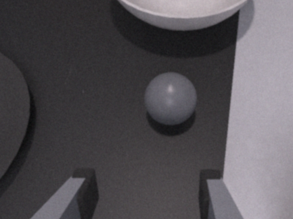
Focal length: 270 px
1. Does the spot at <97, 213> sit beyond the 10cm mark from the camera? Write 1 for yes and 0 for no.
1
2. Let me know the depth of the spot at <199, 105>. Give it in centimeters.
24.1
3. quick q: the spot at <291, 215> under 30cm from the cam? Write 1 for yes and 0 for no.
1
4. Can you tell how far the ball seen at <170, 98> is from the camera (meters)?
0.200
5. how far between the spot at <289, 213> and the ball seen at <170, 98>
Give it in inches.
4.8
